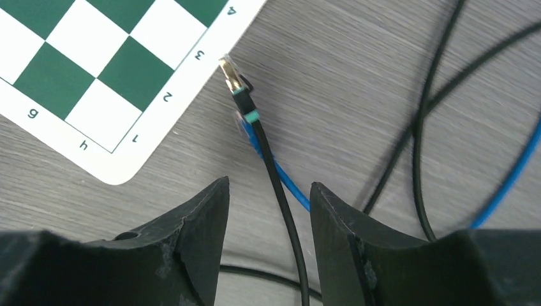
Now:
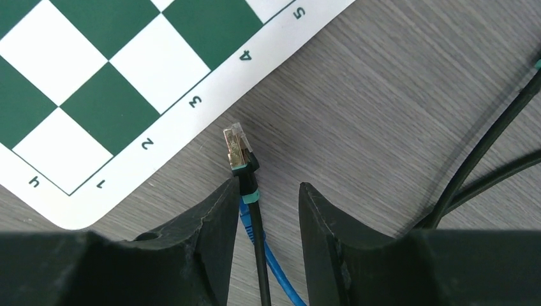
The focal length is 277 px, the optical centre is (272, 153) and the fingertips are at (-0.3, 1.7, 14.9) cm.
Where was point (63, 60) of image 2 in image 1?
[96, 41]
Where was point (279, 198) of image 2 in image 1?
[282, 127]
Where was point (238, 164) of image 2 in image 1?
[236, 87]
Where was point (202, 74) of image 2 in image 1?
[201, 31]
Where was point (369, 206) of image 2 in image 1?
[361, 123]
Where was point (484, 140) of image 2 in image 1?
[442, 46]
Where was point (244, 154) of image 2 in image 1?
[240, 81]
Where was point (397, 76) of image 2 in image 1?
[354, 5]
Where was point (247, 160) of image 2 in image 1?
[243, 85]
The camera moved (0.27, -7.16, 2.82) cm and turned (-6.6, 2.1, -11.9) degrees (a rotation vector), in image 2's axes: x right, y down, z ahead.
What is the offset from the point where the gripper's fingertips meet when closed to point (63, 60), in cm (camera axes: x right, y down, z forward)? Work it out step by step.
In image 1: (96, 41)
Lens distortion: small
Corrected for the turn = (96, 41) rotated by (6.6, -2.1, 11.9) degrees = (102, -40)
Shift in y = -40 - 60 = -100 px
Pixels from centre = -40 - 153 = -193 px
Depth = (focal length * move down - pixels from centre * move ahead) / shift = (277 * (-7.16) - (-193) * 2.82) / (-100) = (-1983.32 - (-544.26)) / (-100) = -1439.06 / (-100) = 14.4 cm
Right of the camera = (x - centre x) * depth / focal length = (63 - 272) * 14.4 / 277 = -10.9 cm
Down from the camera = (y - centre y) * depth / focal length = (60 - 153) * 14.4 / 277 = -4.8 cm
From the fingertips = (right, down, depth) - fingertips = (-10.9, -4.8, 14.4) - (-0.3, 1.7, 14.9) = (-10.6, -6.5, -0.5) cm
If I closed now, would that point be between the fingertips? no
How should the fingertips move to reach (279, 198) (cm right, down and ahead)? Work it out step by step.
In image 1: (282, 127)
Lens distortion: small
Corrected for the turn = (282, 127) rotated by (6.6, -2.1, 11.9) degrees = (281, 96)
Shift in y = 96 - 198 = -102 px
Pixels from centre = 96 - 153 = -57 px
Depth = (focal length * move down - pixels from centre * move ahead) / shift = (277 * (-7.16) - (-57) * 2.82) / (-102) = (-1983.32 - (-160.74)) / (-102) = -1822.58 / (-102) = 17.9 cm
Right of the camera = (x - centre x) * depth / focal length = (279 - 272) * 17.9 / 277 = 0.5 cm
Down from the camera = (y - centre y) * depth / focal length = (198 - 153) * 17.9 / 277 = 2.9 cm
From the fingertips = (right, down, depth) - fingertips = (0.5, 2.9, 17.9) - (-0.3, 1.7, 14.9) = (0.8, 1.2, 3.0) cm
If I closed now, would that point be between the fingertips? no
